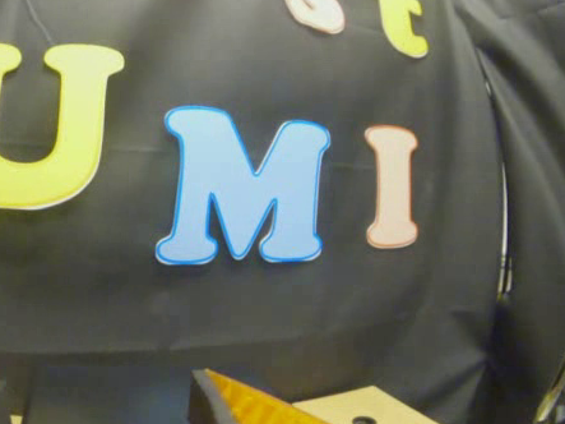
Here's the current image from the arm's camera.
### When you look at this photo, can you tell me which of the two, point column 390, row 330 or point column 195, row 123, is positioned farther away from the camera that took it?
point column 390, row 330

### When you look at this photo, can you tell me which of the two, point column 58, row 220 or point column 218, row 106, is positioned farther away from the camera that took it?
point column 218, row 106

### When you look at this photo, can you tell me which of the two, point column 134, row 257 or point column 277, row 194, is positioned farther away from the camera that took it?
point column 277, row 194

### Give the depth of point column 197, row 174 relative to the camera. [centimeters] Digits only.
72.7

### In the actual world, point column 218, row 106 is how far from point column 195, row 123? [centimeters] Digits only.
6.6

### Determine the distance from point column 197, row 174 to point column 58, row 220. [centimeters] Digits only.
26.6

